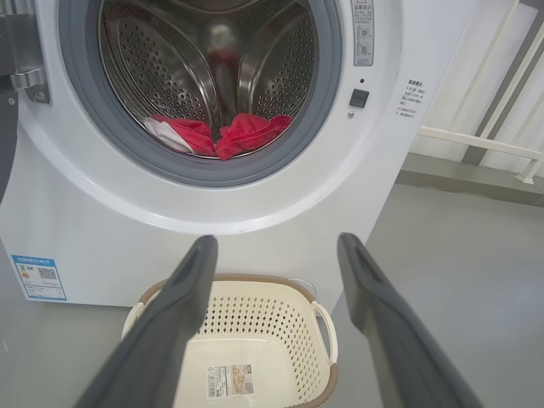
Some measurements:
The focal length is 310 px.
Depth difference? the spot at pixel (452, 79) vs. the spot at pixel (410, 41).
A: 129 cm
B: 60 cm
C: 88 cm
C: 88 cm
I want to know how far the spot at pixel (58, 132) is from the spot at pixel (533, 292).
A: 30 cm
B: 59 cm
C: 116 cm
C: 116 cm
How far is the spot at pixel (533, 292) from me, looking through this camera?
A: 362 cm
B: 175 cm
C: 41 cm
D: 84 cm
D: 84 cm
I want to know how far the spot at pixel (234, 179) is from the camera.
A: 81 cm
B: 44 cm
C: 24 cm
B: 44 cm
